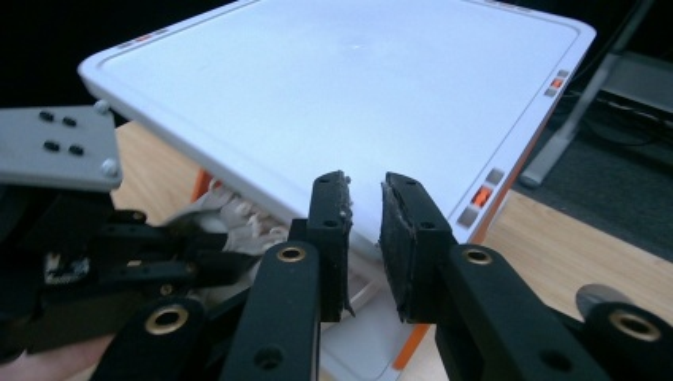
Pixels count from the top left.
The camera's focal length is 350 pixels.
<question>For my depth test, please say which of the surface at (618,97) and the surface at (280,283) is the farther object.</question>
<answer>The surface at (618,97) is the farther one.</answer>
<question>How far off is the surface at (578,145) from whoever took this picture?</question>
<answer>I'd estimate 147.7 cm.</answer>
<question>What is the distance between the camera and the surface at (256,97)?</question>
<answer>Estimated at 19.0 cm.</answer>
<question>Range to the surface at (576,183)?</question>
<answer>Around 132.1 cm.</answer>
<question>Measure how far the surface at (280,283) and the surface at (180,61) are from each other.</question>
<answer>About 20.7 cm, straight-line.</answer>
